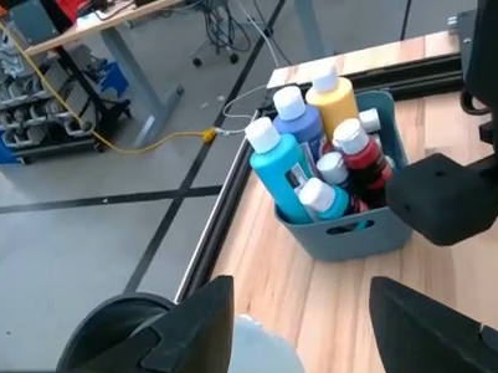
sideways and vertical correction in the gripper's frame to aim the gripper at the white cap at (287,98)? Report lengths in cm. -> right: 0.8 / up: 4.0
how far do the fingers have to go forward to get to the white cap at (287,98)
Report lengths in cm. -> 31.2
